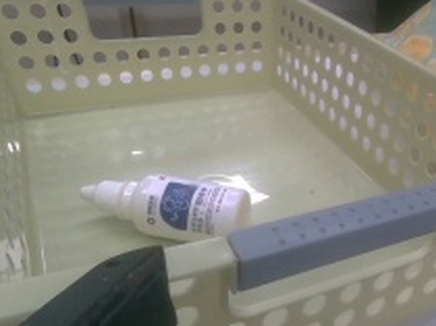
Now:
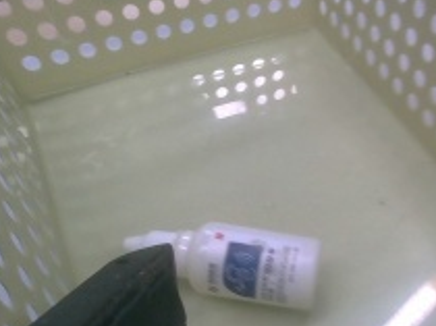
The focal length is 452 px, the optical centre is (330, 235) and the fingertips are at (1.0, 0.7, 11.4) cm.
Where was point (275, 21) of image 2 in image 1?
[240, 80]
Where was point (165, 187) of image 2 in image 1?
[127, 175]
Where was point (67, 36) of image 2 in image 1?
[67, 68]
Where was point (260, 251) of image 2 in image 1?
[194, 189]
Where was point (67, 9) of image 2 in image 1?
[71, 47]
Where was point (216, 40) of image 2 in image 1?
[190, 89]
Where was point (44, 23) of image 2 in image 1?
[51, 56]
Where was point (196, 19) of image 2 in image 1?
[174, 69]
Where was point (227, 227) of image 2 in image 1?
[170, 176]
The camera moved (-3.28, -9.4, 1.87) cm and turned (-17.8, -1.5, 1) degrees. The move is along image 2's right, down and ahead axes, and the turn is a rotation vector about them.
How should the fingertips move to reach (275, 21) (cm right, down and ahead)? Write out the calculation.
Match in image 1: (240, 80)
Lens distortion: small
Corrected for the turn = (240, 80) rotated by (17.8, 1.5, -1) degrees = (233, -99)
Parallax in y = -99 - 21 = -120 px
Pixels from centre = -99 - 235 = -334 px
Depth = (focal length × move down - pixels from centre × move ahead) / parallax = (452 × (-9.4) - (-334) × 1.87) / (-120) = (-4248.8 - (-624.58)) / (-120) = -3624.22 / (-120) = 30.2 cm
Right of the camera = (x - centre x) × depth / focal length = (275 - 330) × 30.2 / 452 = -3.7 cm
Down from the camera = (y - centre y) × depth / focal length = (21 - 235) × 30.2 / 452 = -14.3 cm
Offset = (right, down, depth) - fingertips = (-3.7, -14.3, 30.2) - (1.0, 0.7, 11.4) = (-4.7, -15.0, 18.8) cm
Between the fingers? no
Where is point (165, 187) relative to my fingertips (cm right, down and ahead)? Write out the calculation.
Match in image 1: (127, 175)
Lens distortion: small
Corrected for the turn = (127, 175) rotated by (17.8, 1.5, -1) degrees = (120, 26)
Parallax in y = 26 - 187 = -161 px
Pixels from centre = 26 - 235 = -209 px
Depth = (focal length × move down - pixels from centre × move ahead) / parallax = (452 × (-9.4) - (-209) × 1.87) / (-161) = (-4248.8 - (-390.83)) / (-161) = -3857.97 / (-161) = 24.0 cm
Right of the camera = (x - centre x) × depth / focal length = (165 - 330) × 24.0 / 452 = -8.8 cm
Down from the camera = (y - centre y) × depth / focal length = (187 - 235) × 24.0 / 452 = -2.5 cm
Offset = (right, down, depth) - fingertips = (-8.8, -2.5, 24.0) - (1.0, 0.7, 11.4) = (-9.8, -3.2, 12.6) cm
Between the fingers? no
